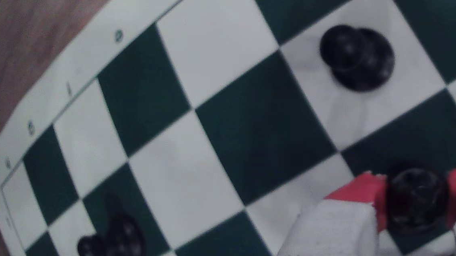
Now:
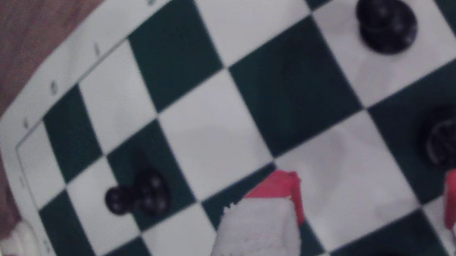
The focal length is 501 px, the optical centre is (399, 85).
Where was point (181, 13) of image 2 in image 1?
[148, 50]
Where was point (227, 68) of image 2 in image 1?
[195, 109]
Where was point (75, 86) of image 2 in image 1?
[51, 126]
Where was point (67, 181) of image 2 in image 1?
[48, 223]
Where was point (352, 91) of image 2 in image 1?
[325, 133]
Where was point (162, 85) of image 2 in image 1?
[131, 127]
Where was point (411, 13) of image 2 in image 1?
[386, 44]
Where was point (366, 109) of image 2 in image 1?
[340, 152]
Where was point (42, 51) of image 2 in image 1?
[19, 89]
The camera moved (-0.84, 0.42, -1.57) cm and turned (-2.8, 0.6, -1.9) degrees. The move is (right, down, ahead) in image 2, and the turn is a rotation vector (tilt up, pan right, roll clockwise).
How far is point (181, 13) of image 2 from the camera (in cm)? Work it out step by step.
Same point in image 1: (148, 50)
Lens distortion: too large to triangulate
Estimated depth ≈ 17.1 cm
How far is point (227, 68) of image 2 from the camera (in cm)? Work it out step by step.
Same point in image 1: (195, 109)
Lens distortion: too large to triangulate
Estimated depth ≈ 16.8 cm
